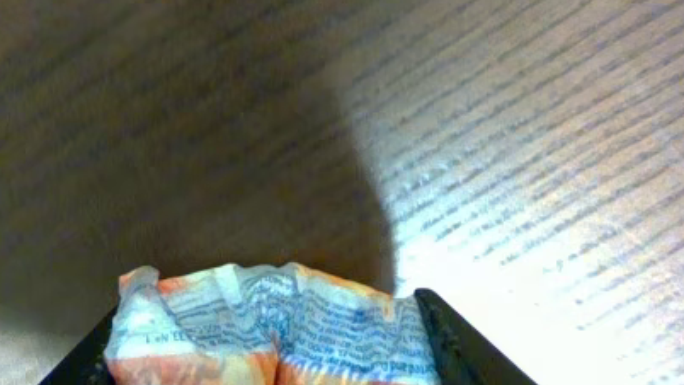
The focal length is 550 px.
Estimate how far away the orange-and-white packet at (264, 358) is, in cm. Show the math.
Physical size ≈ 4.2 cm
Edge pixels: (106, 358), (431, 358)
Apparent size = 431 − 106 = 325 px
Distance = focal length × physical size ÷ apparent size = 550 × 4.2 ÷ 325 = 7.1 cm
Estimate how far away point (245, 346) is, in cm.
7.5
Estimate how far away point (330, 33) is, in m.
0.093
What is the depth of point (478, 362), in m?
0.067
